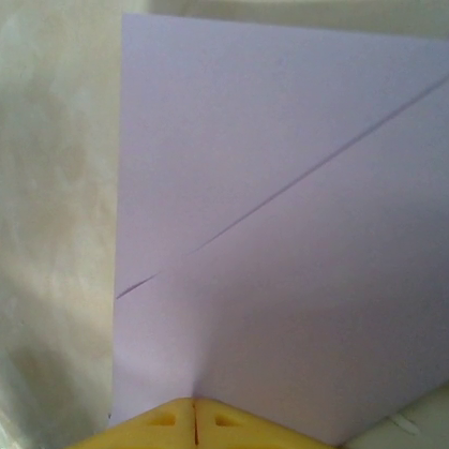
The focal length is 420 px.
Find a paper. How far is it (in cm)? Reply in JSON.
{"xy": [300, 214], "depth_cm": 6.7}
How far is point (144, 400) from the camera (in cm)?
10.7
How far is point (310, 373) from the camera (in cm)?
7.3
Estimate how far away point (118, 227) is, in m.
0.098
